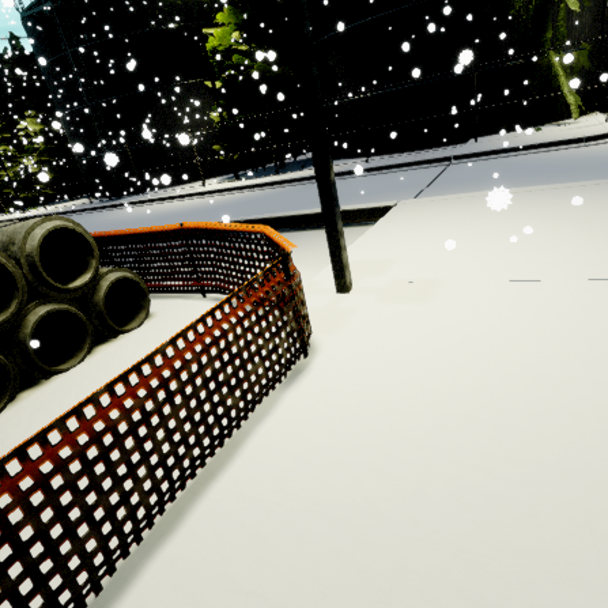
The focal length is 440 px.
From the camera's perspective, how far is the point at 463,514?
239cm

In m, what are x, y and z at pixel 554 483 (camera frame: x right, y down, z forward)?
(1.46, 1.05, 2.46)

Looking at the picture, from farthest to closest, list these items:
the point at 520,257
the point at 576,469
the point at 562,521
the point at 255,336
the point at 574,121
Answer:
1. the point at 574,121
2. the point at 520,257
3. the point at 255,336
4. the point at 576,469
5. the point at 562,521

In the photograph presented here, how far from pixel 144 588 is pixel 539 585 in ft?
6.74

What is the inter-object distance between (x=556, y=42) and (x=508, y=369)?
2163cm

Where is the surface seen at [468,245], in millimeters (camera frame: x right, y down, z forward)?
(2545, -885, 6664)

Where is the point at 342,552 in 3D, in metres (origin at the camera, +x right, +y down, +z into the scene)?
(0.21, 1.37, 2.34)

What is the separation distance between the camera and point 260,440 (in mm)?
3373

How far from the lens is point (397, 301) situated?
208 inches

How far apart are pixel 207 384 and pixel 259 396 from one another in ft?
2.36

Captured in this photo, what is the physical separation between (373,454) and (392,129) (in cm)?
2190

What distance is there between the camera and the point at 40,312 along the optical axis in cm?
542

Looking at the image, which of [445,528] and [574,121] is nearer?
[445,528]

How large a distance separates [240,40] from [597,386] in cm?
2589

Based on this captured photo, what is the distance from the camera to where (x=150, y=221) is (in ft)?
59.7

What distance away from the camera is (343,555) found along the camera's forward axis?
2.32 m

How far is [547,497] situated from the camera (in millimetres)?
2388

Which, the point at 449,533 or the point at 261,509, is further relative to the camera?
the point at 261,509

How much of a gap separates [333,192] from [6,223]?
4.32 metres

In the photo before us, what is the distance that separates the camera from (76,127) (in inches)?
1244

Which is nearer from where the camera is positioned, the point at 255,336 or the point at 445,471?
the point at 445,471

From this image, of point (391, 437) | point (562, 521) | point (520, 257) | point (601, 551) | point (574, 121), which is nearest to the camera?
point (601, 551)

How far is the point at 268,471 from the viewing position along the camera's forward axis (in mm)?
3041
